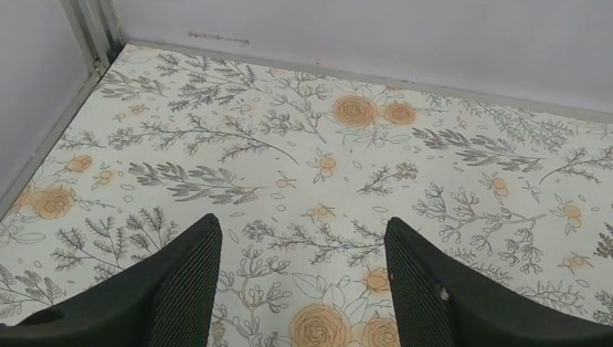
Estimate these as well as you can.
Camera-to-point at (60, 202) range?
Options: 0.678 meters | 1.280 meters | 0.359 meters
0.359 meters
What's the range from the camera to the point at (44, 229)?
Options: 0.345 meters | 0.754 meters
0.345 meters
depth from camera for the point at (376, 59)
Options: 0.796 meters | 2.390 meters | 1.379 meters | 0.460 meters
0.460 meters
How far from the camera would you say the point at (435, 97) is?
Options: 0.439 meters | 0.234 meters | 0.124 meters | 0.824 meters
0.439 meters
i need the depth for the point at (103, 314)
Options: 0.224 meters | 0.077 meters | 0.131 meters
0.077 meters
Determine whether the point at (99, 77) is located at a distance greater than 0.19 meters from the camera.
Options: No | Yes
Yes
